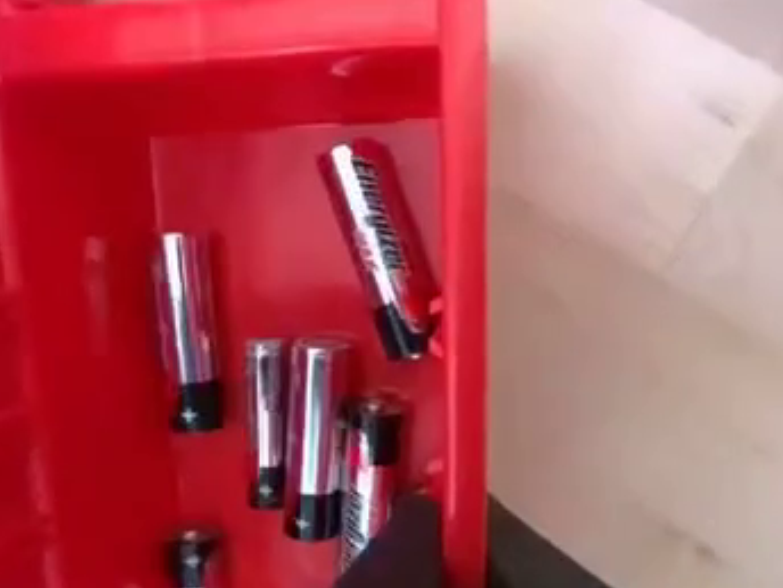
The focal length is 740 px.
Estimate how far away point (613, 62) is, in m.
0.161
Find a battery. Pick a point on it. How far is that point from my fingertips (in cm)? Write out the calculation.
Where the fingertips would meet: pixel (455, 522), depth ≈ 10.9 cm
Battery: pixel (358, 169), depth ≈ 15.9 cm
Forward = object depth − fingertip depth = 15.9 − 10.9 = 5.0 cm
Right of the fingertips ≈ -1.6 cm
Down from the fingertips ≈ -6.7 cm
Total distance = √(forward² + right² + down²) = √(5.0² + (-1.6)² + (-6.7)²) = 8.5 cm
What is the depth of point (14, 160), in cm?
14.7
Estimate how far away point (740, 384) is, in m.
0.168
